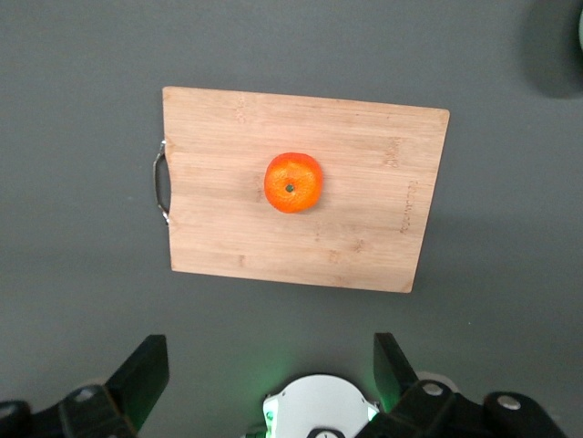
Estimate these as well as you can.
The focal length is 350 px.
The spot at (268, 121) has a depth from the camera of 41cm.
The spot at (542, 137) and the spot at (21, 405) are 51cm apart.
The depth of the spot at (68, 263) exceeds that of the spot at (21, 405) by 40cm.
